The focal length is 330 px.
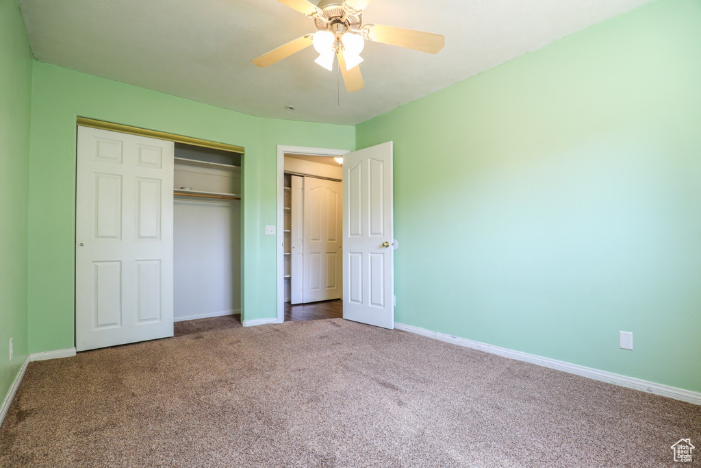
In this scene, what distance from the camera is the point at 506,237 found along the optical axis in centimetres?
279

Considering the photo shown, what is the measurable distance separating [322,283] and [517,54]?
4.12m

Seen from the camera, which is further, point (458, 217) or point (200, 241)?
point (200, 241)

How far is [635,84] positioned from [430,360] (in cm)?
240

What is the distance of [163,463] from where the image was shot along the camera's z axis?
1399 mm

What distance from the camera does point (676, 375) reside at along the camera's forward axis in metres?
2.02

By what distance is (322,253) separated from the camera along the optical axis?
5559 mm

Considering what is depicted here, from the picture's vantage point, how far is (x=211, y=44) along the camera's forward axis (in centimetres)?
250

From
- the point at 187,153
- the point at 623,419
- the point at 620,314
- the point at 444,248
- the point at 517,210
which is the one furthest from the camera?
the point at 187,153

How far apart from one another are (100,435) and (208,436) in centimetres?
53

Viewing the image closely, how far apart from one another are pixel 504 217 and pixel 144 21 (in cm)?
306

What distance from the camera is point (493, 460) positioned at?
142cm

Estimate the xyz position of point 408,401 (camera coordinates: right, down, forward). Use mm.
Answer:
(345, 995, 1970)

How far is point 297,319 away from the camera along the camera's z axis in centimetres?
425

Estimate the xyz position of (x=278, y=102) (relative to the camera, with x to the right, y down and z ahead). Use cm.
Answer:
(-77, -142, 356)

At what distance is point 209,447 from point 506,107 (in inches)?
122

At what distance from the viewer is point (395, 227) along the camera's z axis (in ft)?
12.3

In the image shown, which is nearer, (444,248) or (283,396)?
(283,396)

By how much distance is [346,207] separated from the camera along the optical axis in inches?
166

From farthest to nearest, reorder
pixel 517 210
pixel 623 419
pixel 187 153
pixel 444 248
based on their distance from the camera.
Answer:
1. pixel 187 153
2. pixel 444 248
3. pixel 517 210
4. pixel 623 419

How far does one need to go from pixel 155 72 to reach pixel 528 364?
397 centimetres

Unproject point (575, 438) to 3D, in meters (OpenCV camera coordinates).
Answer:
(1.09, 0.99, 1.60)
